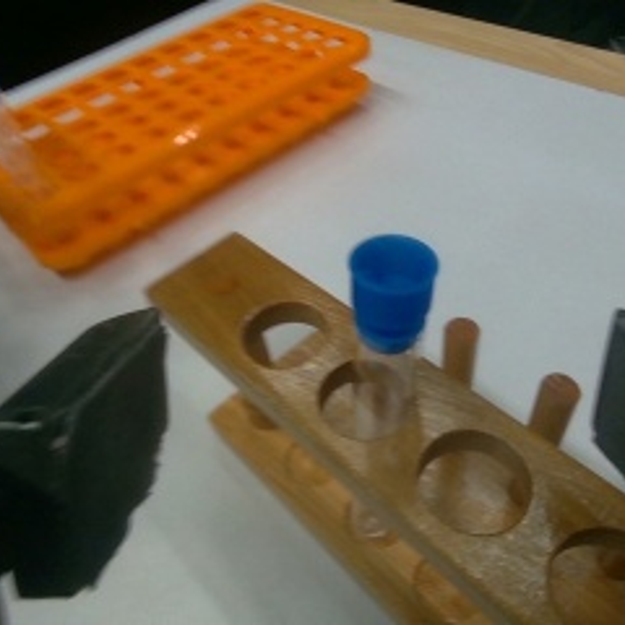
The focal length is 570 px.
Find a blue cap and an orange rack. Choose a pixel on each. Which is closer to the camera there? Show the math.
Blue cap: at (391, 261), depth ≈ 10.5 cm
Orange rack: at (147, 134), depth ≈ 31.8 cm
Compare the depths: 10.5 < 31.8
Closer: blue cap
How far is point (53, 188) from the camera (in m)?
0.280
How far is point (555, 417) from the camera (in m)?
0.142
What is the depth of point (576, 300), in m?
0.253
